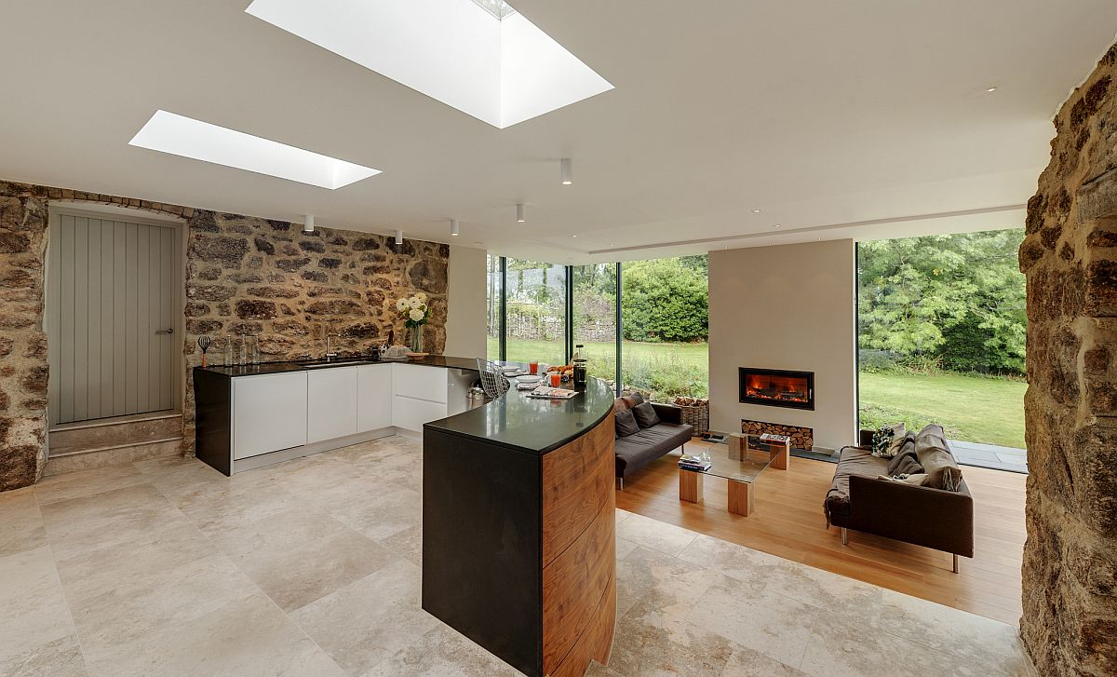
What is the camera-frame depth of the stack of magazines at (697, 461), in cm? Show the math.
Opposite edges: (678, 465), (711, 460)
Physical size parallel to the image plane ≈ 31.3 cm
Size in the image = √((711 − 678)² + (465 − 460)²) = 33 px
Focal length ≈ 450 px
Distance from the camera = focal length × physical size / size in the image = 450 × 31.3 / 33 = 426.8 cm
